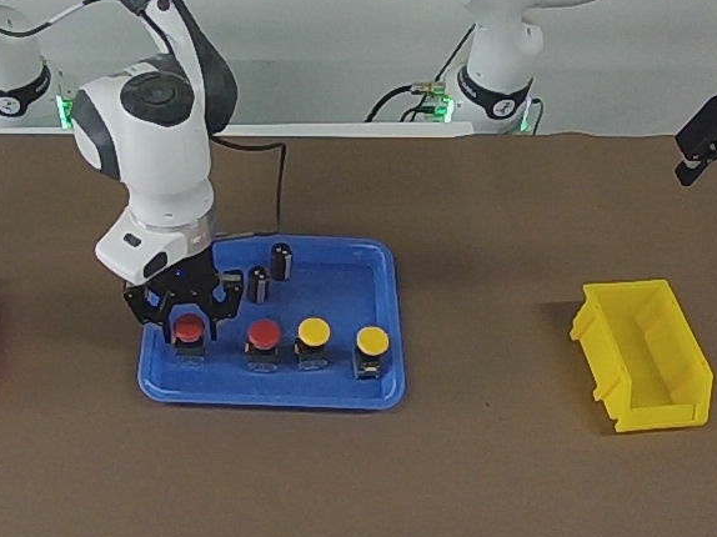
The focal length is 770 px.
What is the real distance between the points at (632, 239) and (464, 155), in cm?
27.8
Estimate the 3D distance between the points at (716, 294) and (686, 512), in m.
0.346
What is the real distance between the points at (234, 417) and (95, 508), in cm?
19.6
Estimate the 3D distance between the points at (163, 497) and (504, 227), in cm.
62.8
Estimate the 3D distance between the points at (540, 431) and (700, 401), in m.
0.192
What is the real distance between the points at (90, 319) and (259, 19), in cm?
104.7
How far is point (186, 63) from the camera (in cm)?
79.7
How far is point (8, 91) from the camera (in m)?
1.269
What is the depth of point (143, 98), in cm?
69.8
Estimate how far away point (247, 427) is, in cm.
94.4
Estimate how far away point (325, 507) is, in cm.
88.9
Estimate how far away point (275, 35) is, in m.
1.847
